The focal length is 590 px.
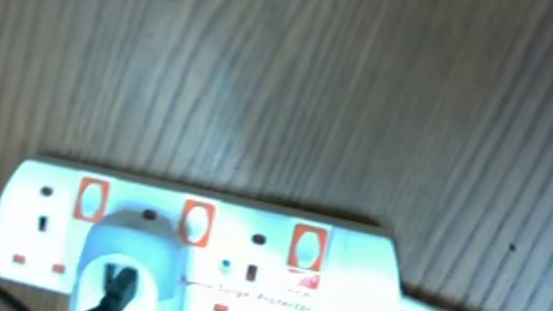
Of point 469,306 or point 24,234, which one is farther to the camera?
point 469,306

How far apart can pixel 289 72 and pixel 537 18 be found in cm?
11.2

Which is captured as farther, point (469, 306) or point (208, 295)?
point (469, 306)

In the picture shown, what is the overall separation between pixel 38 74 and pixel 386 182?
186 millimetres

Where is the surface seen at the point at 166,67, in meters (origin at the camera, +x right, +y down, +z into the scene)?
(-0.056, -0.044, 0.293)

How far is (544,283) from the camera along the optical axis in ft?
0.986

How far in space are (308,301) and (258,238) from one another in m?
0.038

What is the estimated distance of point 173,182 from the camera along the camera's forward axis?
0.988 ft

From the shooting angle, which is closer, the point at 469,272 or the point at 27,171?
the point at 27,171

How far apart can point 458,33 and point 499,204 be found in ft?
0.274

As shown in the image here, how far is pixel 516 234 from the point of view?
298 millimetres

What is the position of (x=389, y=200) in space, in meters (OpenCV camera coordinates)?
(0.054, 0.023, 0.298)

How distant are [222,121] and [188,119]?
18 millimetres

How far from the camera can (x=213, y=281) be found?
0.925ft

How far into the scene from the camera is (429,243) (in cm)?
30.0

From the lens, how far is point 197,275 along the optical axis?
0.282 metres

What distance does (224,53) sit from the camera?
0.291 meters

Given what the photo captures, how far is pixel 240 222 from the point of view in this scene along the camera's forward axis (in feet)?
0.921

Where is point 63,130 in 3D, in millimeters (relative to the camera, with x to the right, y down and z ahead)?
(-113, -14, 300)

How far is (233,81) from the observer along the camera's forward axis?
0.293 m

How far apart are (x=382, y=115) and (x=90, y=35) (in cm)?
15.1
